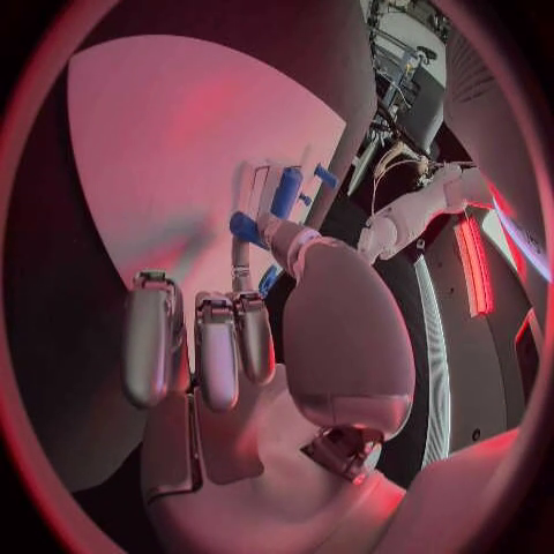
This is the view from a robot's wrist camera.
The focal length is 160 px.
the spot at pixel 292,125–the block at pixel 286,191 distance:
6.0 cm
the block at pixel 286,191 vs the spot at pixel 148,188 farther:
the block at pixel 286,191
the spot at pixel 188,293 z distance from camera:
14.6 cm
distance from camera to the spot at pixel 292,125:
13.4 cm
